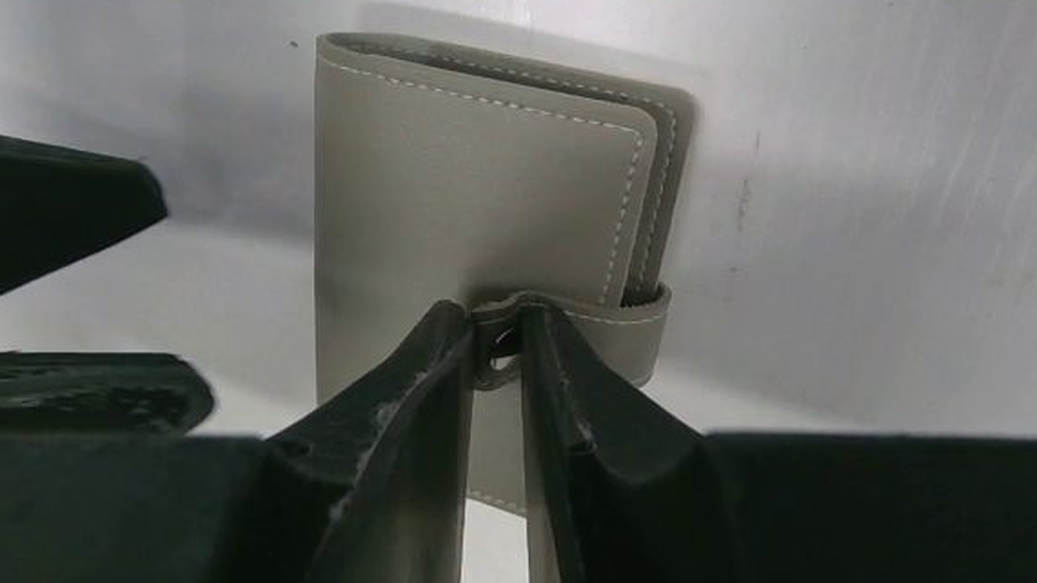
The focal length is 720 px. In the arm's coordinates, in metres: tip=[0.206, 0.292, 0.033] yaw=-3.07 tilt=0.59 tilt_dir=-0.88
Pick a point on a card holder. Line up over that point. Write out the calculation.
Card holder: pixel (485, 178)
Spot straight below the gripper: (499, 321)
Offset right in the image ≈ -0.006 m
Offset up in the image ≈ 0.028 m
Image right, in the arm's axes = (cos(yaw), sin(yaw)) = (cos(-3.07), sin(-3.07)) = (-0.997, -0.072)
Image up, in the arm's axes = (-sin(yaw), cos(yaw)) = (0.072, -0.997)
Move = offset right × image right + offset up × image up = -0.006 × (-0.997, -0.072) + 0.028 × (0.072, -0.997) = (0.008, -0.027) m
Target = tip + move = (0.206, 0.292) + (0.008, -0.027) = (0.214, 0.265) m
Length of the move = √(0.008² + (-0.027)²) = 0.028 m
Already lined up (within 0.02 m)? 0.028 ≥ 0.02, so no
